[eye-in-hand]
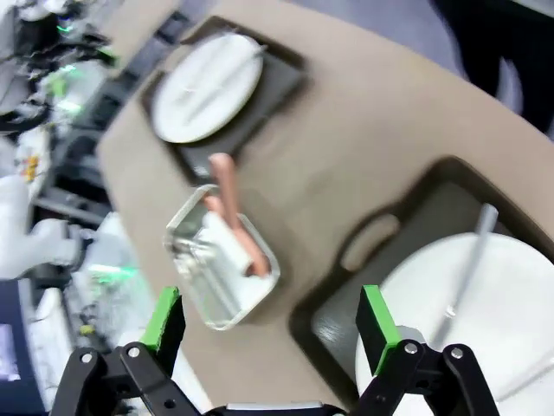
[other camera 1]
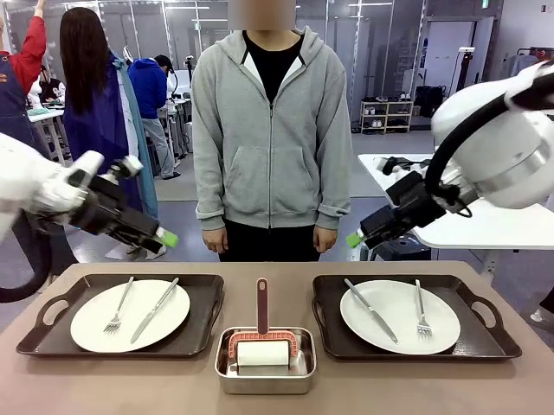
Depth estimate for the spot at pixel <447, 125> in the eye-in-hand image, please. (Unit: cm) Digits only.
35.8
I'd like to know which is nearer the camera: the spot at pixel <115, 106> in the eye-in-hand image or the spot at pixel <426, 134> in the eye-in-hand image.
spot at pixel <426, 134> in the eye-in-hand image
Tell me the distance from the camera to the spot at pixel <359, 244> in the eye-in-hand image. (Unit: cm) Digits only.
37.5
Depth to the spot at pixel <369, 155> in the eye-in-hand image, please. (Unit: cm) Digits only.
40.1
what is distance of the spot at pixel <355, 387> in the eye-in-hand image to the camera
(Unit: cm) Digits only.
32.2
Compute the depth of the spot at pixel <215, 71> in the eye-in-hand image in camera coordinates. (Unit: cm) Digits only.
59.1
